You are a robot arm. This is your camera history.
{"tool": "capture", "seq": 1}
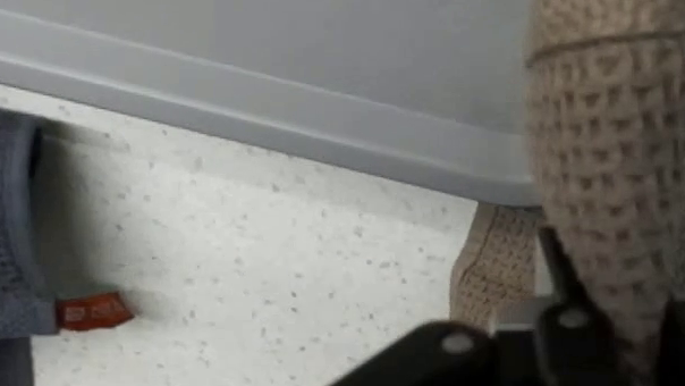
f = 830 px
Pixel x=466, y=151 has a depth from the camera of 283 mm.
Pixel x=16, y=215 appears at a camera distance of 294 mm.
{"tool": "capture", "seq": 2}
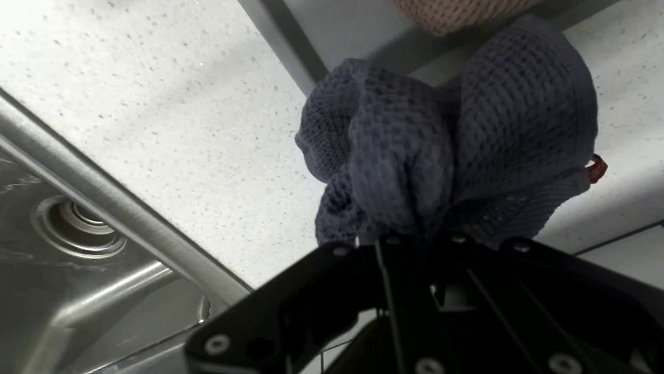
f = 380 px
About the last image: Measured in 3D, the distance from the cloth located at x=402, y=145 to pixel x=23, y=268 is 654 mm.
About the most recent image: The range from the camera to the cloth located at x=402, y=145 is 128 mm.
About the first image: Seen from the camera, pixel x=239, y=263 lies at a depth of 335 mm.
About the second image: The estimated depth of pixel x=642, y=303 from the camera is 92 mm.
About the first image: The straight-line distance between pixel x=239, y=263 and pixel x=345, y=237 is 45 mm.
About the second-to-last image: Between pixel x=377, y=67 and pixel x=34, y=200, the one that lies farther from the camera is pixel x=34, y=200.
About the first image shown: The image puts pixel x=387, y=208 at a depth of 311 mm.
